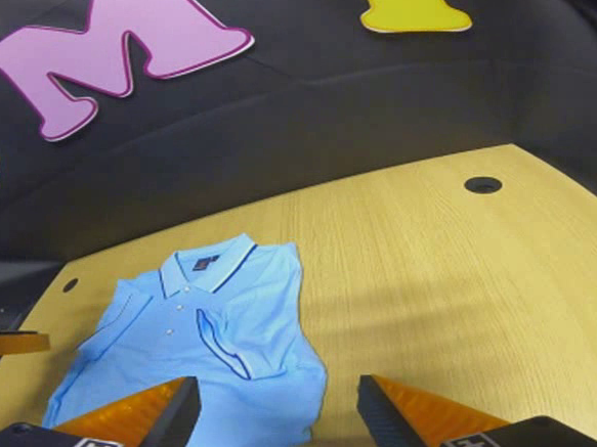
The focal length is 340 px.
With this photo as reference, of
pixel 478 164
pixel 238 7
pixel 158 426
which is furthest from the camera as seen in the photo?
pixel 478 164

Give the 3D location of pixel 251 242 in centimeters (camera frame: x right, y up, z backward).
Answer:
(-7.1, -3.3, -49.1)

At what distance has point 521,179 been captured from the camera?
41.6 cm

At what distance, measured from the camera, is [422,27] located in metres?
0.360

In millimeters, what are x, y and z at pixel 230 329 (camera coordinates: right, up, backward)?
(-77, -138, -350)

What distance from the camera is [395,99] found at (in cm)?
46.4

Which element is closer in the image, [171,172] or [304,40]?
[304,40]

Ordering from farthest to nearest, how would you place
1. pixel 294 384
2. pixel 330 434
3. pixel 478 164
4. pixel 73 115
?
pixel 478 164, pixel 73 115, pixel 294 384, pixel 330 434

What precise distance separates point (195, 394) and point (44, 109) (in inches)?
20.46

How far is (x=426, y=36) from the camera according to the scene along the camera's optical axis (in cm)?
37.2

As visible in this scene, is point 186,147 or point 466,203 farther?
point 186,147

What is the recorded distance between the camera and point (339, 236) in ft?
1.483

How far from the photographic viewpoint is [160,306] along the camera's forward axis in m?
0.440

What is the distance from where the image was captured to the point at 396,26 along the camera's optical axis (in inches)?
14.23

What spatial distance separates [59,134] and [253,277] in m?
0.415

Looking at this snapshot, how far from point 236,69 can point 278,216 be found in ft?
0.928

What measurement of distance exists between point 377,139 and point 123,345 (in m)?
0.544

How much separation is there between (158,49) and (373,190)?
0.406 m

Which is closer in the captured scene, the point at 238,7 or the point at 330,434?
the point at 330,434

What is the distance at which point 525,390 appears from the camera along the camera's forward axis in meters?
0.187

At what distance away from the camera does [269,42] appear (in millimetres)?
373

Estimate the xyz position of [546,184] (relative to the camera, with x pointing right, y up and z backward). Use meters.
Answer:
(0.373, 0.077, -0.385)

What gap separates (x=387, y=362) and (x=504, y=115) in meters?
0.516
